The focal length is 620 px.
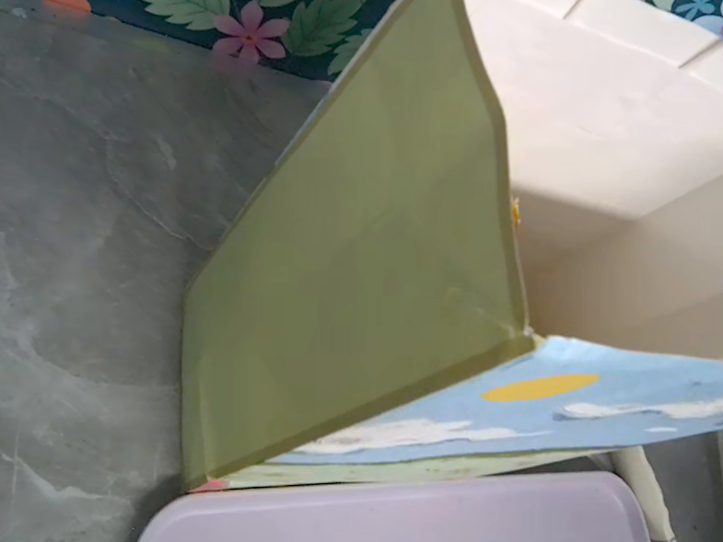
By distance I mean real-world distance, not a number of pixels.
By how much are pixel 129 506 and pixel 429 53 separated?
268 mm

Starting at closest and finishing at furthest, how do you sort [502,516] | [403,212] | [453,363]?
[453,363] → [403,212] → [502,516]

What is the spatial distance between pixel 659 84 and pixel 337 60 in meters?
0.32

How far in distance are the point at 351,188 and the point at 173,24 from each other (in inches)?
12.71

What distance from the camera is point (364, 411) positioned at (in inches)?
7.21

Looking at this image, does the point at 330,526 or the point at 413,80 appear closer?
the point at 413,80

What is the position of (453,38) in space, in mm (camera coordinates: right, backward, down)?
(24, -161, -58)

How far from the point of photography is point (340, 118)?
21.4 cm

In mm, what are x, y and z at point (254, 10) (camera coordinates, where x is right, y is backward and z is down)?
(-81, -450, -183)

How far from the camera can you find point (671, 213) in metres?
0.32

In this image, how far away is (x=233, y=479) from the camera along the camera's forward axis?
29.1 centimetres

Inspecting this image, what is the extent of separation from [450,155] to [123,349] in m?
0.26

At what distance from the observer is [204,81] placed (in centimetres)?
44.2

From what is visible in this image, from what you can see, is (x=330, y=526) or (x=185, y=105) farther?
(x=185, y=105)

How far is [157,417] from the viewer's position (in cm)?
34.5

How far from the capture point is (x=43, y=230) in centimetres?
34.7

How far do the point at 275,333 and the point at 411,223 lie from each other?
3.74 inches

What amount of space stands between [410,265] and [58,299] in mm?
250

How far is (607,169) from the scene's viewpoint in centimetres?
29.0

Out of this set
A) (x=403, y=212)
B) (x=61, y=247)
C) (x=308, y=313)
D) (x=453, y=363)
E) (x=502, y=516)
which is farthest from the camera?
(x=502, y=516)

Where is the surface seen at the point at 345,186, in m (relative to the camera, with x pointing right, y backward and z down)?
(-0.006, -0.206, -0.027)

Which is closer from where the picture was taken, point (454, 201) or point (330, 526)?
point (454, 201)

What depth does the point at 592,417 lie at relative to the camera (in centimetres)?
22.2
